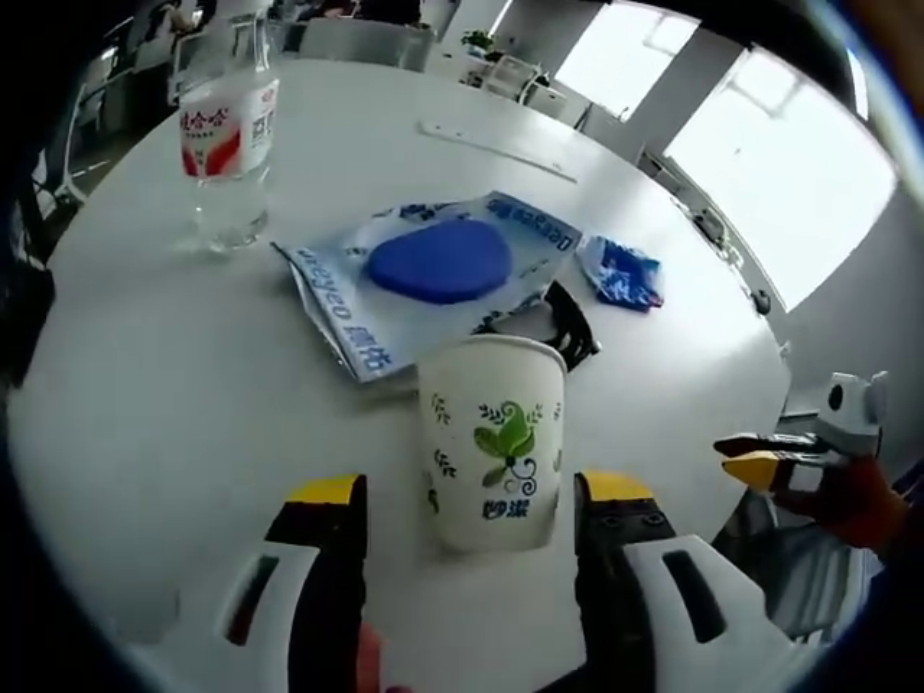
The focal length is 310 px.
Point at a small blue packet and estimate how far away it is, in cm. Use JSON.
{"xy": [621, 273], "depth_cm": 31.1}
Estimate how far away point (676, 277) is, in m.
0.441
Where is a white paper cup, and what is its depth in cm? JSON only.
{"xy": [493, 390], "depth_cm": 10.8}
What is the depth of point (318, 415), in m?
0.130
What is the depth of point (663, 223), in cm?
64.3
